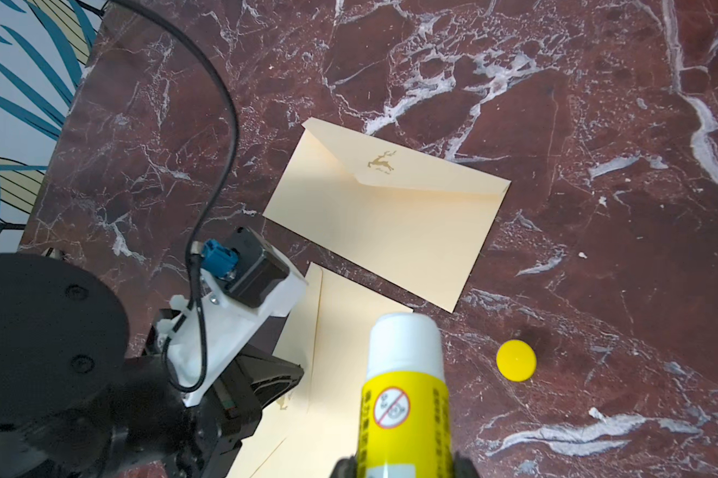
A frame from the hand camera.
[request] Which one is less deep in the scene, the blue connector at pixel (220, 258) or the tan envelope at pixel (394, 206)?
Options: the blue connector | the tan envelope
[reply] the blue connector
[request] how wide the tan envelope at pixel (394, 206) is?
Options: 21.1 centimeters | 10.7 centimeters
[reply] 10.7 centimeters
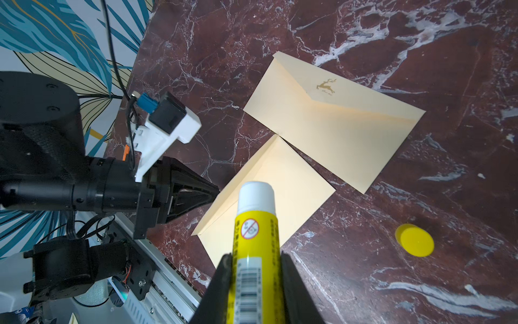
[request] Which one is less deep in the scene, the glue stick at pixel (256, 296) or the blue connector at pixel (146, 103)?
Options: the blue connector | the glue stick
[reply] the glue stick
